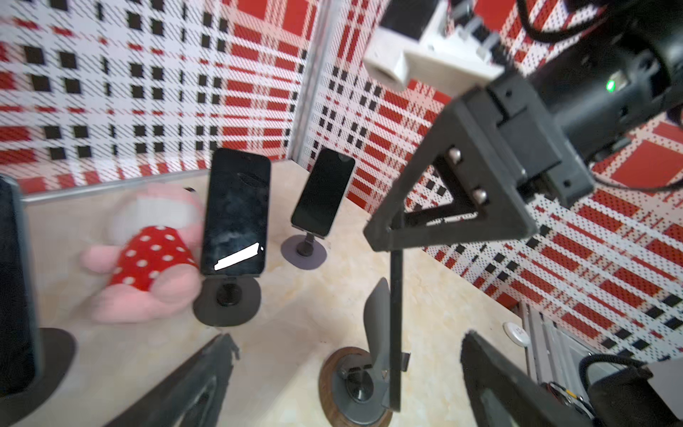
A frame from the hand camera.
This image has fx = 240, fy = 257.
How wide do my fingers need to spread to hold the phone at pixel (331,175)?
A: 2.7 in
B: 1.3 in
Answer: A
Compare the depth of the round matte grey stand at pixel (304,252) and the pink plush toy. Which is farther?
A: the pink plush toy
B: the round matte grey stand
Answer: B
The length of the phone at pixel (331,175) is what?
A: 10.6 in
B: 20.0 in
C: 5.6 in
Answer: C
